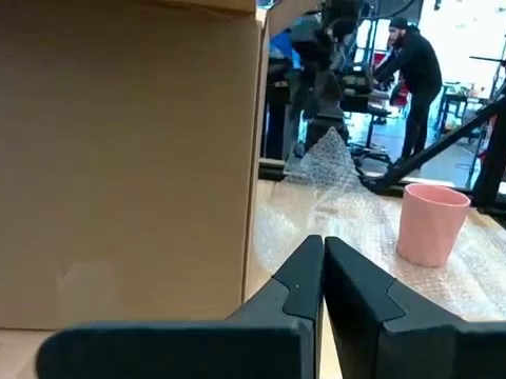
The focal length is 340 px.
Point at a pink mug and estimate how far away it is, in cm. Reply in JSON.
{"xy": [435, 206], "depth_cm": 45.8}
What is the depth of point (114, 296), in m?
0.279
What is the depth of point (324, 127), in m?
0.695
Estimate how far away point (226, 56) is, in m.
0.226
